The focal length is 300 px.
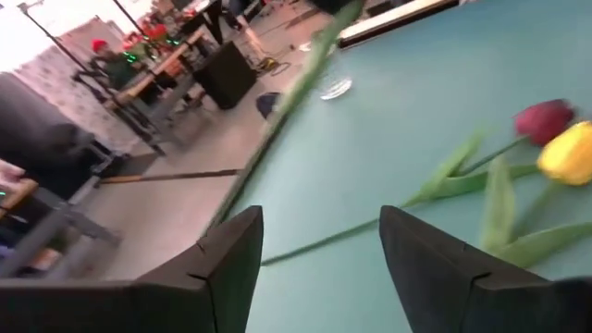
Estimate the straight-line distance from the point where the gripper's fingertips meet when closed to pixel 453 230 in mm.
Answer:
188

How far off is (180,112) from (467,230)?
4.065 m

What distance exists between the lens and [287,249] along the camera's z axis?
33.7 cm

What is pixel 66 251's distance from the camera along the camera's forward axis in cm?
263.4

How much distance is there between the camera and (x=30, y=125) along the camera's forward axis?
362.1 cm

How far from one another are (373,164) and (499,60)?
19.9 cm

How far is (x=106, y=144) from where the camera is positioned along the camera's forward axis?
430.4 cm

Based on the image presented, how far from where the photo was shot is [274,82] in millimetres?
3461

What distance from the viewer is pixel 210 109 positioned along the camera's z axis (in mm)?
4026

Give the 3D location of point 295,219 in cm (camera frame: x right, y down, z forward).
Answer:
(-0.3, 6.1, 36.4)

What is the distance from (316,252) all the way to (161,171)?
3516mm

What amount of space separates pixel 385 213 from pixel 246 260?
49 mm

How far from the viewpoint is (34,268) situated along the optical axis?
2419 mm

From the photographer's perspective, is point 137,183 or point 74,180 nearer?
point 137,183

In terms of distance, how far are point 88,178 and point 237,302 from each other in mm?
5068

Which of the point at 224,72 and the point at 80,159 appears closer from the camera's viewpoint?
the point at 224,72

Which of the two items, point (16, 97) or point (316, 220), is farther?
point (16, 97)

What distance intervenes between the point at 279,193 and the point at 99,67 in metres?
3.890

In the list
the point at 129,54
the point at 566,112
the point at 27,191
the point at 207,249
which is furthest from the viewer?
the point at 129,54

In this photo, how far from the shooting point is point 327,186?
0.373 meters

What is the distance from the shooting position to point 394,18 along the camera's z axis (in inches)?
23.35

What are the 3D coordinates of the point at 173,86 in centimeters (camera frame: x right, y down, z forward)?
(-146.1, -96.9, 350.1)

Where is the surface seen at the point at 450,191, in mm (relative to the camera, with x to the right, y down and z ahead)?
(138, 21, 271)

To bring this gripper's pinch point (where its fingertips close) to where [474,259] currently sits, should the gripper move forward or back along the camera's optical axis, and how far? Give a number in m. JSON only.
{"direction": "back", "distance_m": 0.042}

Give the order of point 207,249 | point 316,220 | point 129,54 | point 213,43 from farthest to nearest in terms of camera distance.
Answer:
point 213,43, point 129,54, point 316,220, point 207,249

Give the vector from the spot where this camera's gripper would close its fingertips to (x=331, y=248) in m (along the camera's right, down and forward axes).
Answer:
(0.024, 0.062, 0.196)

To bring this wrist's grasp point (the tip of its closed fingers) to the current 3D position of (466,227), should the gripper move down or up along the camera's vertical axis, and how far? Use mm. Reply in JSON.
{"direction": "down", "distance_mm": 29}
